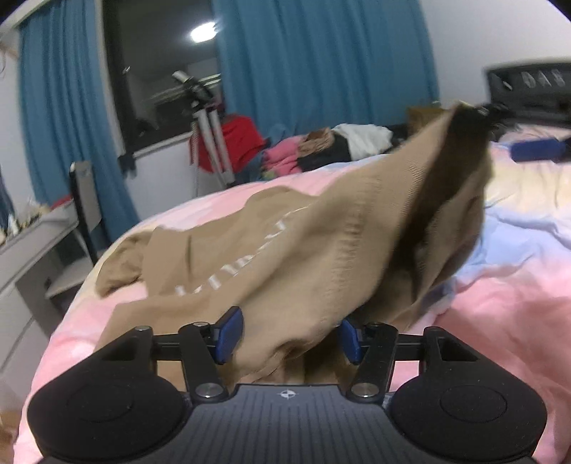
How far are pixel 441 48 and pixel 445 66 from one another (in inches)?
6.23

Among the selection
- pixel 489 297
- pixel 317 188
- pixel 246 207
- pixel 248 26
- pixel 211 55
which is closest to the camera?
pixel 489 297

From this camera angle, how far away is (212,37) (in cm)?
133.1

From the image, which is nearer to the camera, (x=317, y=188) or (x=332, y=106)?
(x=317, y=188)

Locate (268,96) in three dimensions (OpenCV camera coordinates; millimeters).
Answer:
(-108, -912, 1431)

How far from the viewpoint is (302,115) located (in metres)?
1.549

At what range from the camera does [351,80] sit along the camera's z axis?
150.4cm

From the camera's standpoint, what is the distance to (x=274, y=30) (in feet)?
4.033

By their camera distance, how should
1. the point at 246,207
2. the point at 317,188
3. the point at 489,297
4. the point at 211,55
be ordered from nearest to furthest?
the point at 489,297 < the point at 246,207 < the point at 317,188 < the point at 211,55

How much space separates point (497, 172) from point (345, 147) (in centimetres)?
82.2

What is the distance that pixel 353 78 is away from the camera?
1508mm

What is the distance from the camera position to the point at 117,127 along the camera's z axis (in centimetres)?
141.2

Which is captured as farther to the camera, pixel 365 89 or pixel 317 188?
pixel 365 89

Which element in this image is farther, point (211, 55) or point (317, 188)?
point (211, 55)

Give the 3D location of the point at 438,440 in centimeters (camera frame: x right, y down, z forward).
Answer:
(3.3, 4.2, 3.9)

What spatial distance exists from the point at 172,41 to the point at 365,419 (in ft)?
6.789

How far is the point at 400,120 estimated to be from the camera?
168.9cm

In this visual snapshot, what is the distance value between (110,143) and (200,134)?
2.559 ft

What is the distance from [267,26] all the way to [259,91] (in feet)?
1.524

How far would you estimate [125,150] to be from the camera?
1.493 metres

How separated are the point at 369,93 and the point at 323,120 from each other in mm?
408

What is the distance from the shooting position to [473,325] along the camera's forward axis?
18.3cm

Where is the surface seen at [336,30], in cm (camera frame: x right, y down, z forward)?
(32.6, -142.1, 130.4)
